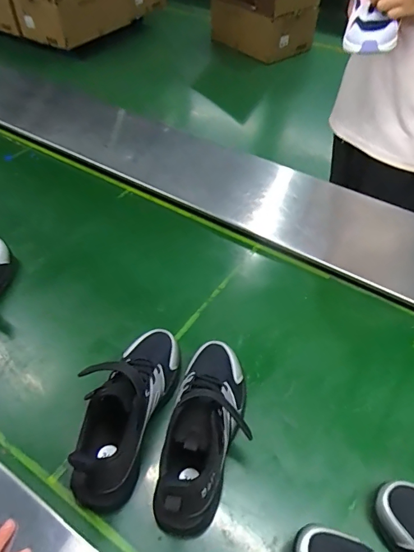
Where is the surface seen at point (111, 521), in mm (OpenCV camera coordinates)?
(-116, 299, 497)

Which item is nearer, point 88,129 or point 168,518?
point 168,518

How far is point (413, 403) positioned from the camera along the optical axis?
0.593 m

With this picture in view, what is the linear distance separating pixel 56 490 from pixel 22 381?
0.576 feet

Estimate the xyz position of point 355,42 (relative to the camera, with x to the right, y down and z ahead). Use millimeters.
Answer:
(251, -395, 689)

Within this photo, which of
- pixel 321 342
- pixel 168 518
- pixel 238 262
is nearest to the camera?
pixel 168 518

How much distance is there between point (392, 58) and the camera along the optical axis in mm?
789

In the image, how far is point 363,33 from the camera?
2.186 feet

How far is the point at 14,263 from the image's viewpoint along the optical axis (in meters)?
0.744

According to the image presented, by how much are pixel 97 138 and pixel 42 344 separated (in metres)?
0.662

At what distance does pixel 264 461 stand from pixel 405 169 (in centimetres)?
67.5

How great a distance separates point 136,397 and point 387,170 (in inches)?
30.25

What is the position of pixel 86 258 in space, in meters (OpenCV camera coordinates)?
(-0.227, -0.033, 0.764)

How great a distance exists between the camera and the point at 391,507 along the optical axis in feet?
1.578

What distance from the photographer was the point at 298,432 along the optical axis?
0.577 meters

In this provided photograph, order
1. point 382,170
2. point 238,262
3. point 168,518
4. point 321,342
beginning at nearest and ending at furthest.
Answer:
point 168,518 < point 321,342 < point 238,262 < point 382,170

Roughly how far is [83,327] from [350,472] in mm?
465

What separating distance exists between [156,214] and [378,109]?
51.3 cm

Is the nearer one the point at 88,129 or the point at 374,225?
the point at 374,225

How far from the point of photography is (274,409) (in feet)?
1.970

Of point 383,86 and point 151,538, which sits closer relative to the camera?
point 151,538

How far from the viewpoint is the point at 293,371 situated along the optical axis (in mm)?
642

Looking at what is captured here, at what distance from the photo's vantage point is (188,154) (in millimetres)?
953
